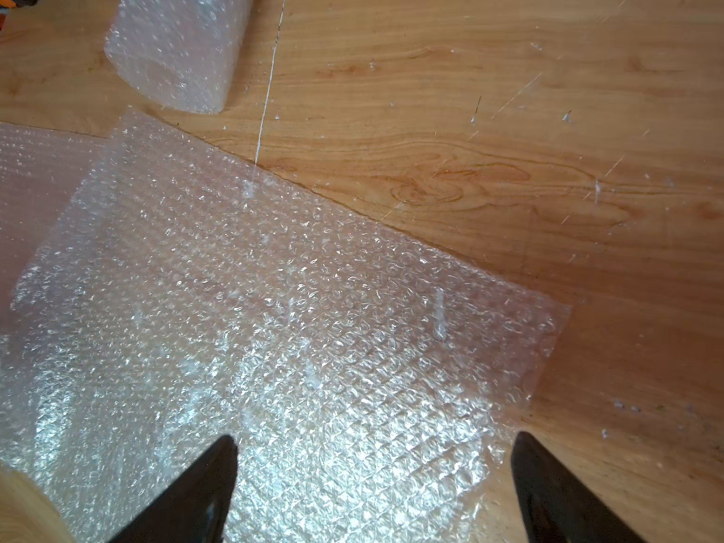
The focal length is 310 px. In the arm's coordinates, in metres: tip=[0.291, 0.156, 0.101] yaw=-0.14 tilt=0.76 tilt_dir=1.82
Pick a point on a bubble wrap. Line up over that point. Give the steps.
Bubble wrap: pixel (219, 305)
Going straight down, the gripper lands at: (430, 404)
Offset right in the picture ~ -0.159 m
Offset up in the picture ~ 0.057 m
Picture right, in the arm's axes = (cos(yaw), sin(yaw)) = (cos(-0.14), sin(-0.14)) = (0.990, -0.140)
Picture up, in the arm's axes = (-sin(yaw), cos(yaw)) = (0.140, 0.990)
Move = offset right * picture right + offset up * picture up = -0.159 * (0.990, -0.140) + 0.057 * (0.140, 0.990) = (-0.149, 0.079) m
Target = tip + move = (0.291, 0.156) + (-0.149, 0.079) = (0.142, 0.235) m
Length of the move = sqrt((-0.149)**2 + 0.079**2) = 0.169 m
Lined up before the move (within 0.02 m)? 0.169 >= 0.02, so no
